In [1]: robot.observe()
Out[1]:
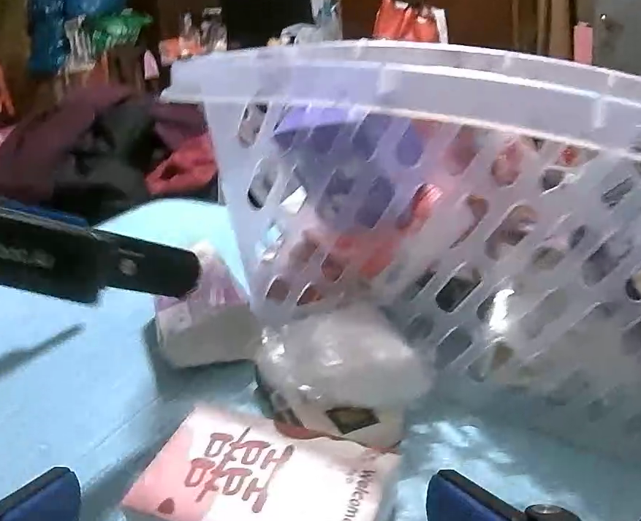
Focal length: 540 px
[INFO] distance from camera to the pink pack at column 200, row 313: 22.5 cm
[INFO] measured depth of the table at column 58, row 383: 22.5 cm
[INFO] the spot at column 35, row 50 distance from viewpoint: 285.4 cm
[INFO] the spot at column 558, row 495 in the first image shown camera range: 16.8 cm
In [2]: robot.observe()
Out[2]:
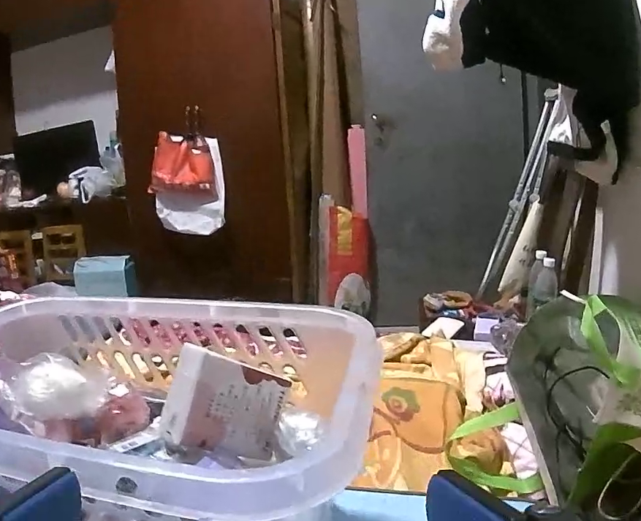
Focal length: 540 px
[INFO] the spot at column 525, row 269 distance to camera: 164.6 cm
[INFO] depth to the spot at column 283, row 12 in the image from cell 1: 275.4 cm
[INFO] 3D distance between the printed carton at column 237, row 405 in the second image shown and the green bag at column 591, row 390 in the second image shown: 78.7 cm
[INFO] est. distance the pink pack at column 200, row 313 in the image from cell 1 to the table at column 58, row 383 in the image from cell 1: 7.7 cm
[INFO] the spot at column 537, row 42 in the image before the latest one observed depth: 220.9 cm
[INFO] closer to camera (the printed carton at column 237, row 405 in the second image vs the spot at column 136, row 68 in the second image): the printed carton at column 237, row 405 in the second image
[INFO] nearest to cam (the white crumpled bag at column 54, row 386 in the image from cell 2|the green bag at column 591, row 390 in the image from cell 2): the white crumpled bag
